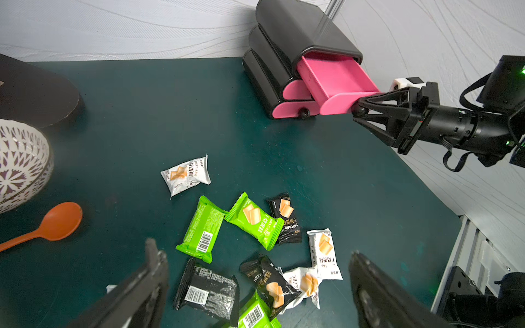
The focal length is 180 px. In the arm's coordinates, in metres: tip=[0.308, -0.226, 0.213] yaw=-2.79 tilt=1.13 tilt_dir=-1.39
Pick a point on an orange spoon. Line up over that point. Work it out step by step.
Orange spoon: at (54, 223)
Where the gripper would land: (211, 286)
Error right in the picture ≈ -0.194 m
Error up in the picture ≈ 0.056 m
Picture right, in the arm's axes = (cos(yaw), sin(yaw)) = (cos(-2.79), sin(-2.79)) = (-0.939, -0.344)
Picture up, in the arm's axes = (-sin(yaw), cos(yaw)) = (0.344, -0.939)
Move = error right · picture right + error up · picture up = -0.194 · (-0.939, -0.344) + 0.056 · (0.344, -0.939) = (0.201, 0.014) m
Goal = tip + move = (0.308, -0.226) + (0.201, 0.014) = (0.509, -0.212) m
Distance to move = √(0.201² + 0.014²) = 0.201 m
Lined up to begin with (within 0.02 m)? 0.201 ≥ 0.02, so no
